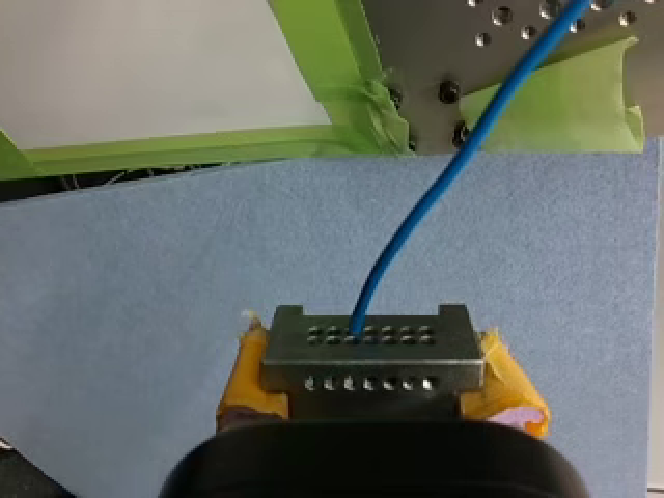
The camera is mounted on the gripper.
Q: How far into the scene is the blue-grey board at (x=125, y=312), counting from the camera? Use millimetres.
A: 513 millimetres
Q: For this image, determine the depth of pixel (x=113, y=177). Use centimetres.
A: 45.9 centimetres
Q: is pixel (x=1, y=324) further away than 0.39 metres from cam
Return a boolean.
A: True
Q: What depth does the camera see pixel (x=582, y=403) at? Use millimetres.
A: 510 millimetres
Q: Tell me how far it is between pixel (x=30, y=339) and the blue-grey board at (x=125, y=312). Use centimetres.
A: 10.4 centimetres
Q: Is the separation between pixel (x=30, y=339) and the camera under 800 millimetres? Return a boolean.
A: True
